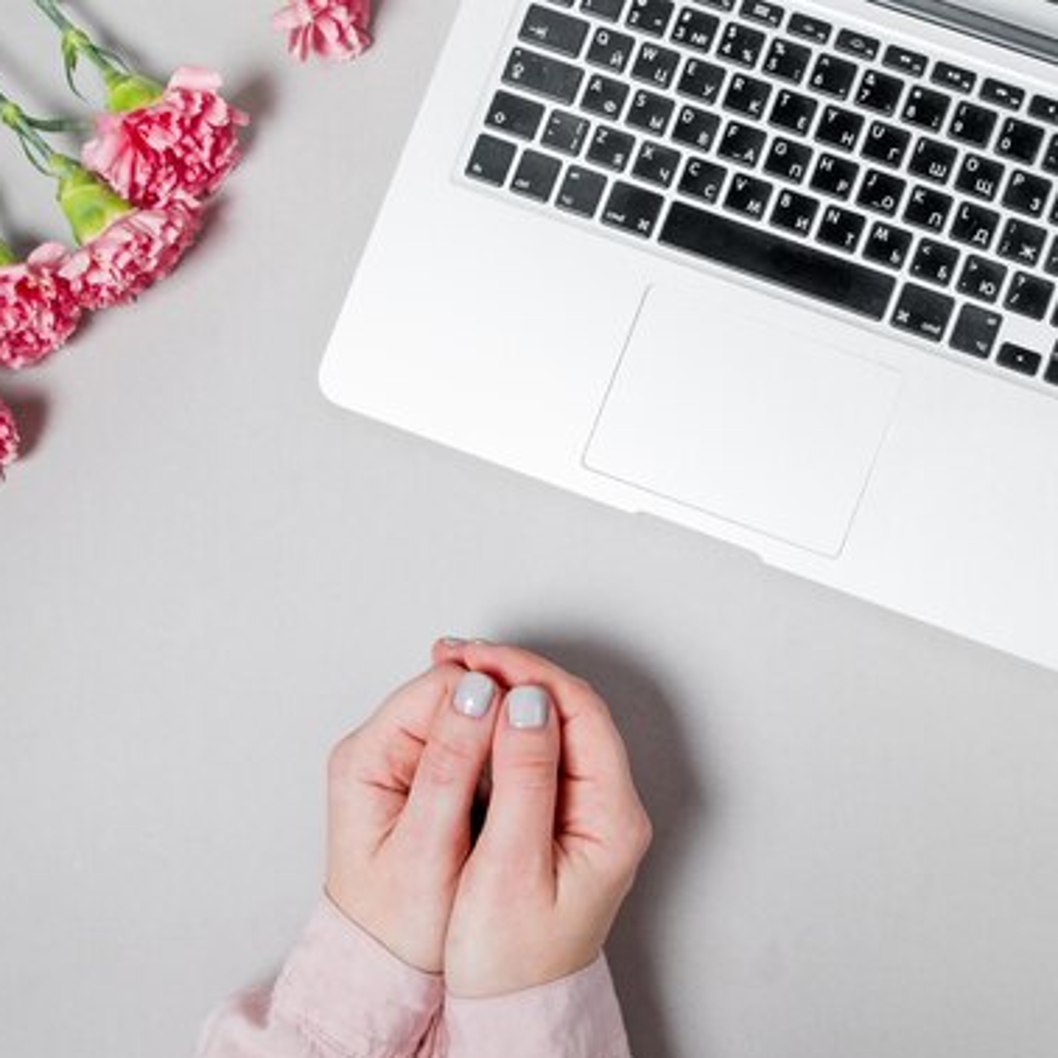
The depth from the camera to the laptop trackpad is 0.85 m.
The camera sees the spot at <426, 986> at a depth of 0.89 m.
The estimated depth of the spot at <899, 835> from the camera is 0.86 m.
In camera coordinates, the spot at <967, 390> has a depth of 0.85 m.
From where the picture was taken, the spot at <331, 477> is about 0.89 m away.
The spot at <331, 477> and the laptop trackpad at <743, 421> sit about 0.17 m from each other.
